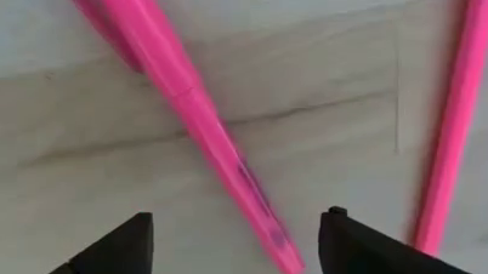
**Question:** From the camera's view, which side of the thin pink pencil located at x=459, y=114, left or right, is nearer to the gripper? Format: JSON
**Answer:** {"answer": "left"}

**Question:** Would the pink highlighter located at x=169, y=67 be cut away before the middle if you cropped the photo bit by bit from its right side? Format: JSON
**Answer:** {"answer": "no"}

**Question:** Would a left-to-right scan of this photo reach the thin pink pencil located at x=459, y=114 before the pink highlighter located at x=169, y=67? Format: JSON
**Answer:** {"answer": "no"}

